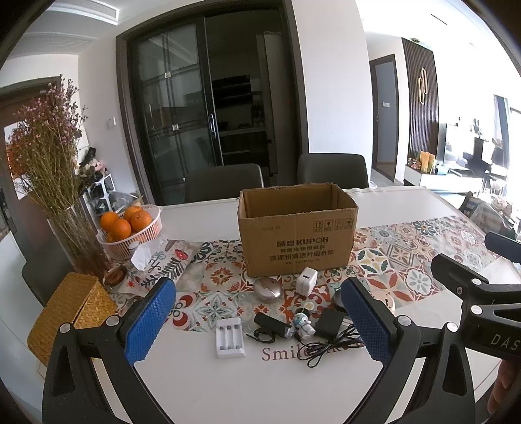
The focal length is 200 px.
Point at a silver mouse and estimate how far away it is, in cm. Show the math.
Pixel: (268, 289)
Opposite edges: (253, 289), (282, 289)
Span in the image = 282 - 253 = 29 px
True span ≈ 5.7 cm
Distance = focal length * true span / span in the image = 200 * 5.7 / 29 = 39.3 cm
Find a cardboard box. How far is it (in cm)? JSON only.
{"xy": [292, 228], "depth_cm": 36.6}
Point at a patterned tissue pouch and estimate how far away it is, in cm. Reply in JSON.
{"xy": [172, 256], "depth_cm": 43.9}
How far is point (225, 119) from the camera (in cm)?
282.7
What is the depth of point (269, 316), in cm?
34.7
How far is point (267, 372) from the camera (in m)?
0.249
